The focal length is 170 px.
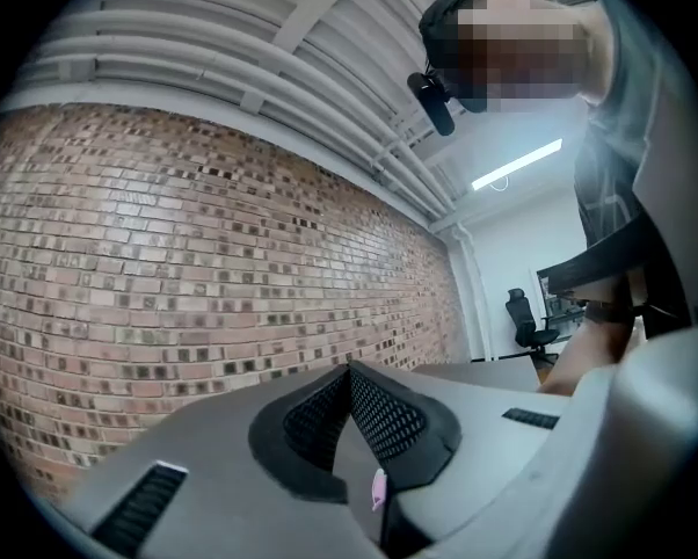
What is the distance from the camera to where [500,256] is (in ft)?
7.726

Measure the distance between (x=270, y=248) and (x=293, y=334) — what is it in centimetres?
42.8

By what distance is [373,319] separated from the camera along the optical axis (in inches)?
46.21

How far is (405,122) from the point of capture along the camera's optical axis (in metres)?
1.140

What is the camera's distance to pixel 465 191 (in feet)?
8.006

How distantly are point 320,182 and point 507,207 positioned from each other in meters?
2.793

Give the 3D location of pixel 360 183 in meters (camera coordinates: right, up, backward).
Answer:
(0.105, 0.928, -1.545)

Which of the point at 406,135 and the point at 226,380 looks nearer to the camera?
the point at 226,380

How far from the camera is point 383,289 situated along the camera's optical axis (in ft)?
4.394

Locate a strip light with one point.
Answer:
(516, 164)

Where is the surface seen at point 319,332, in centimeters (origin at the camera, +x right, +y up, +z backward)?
(-15.2, -27.2, -87.2)

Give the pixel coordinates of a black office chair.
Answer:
[526,320]

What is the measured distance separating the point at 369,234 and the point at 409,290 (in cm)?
67.7

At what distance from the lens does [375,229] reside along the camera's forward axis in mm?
1503

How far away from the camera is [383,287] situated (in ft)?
4.429

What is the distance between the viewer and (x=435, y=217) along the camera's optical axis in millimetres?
2652

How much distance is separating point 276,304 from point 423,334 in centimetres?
143.7

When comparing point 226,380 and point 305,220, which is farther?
point 305,220

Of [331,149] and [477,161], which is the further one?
[477,161]
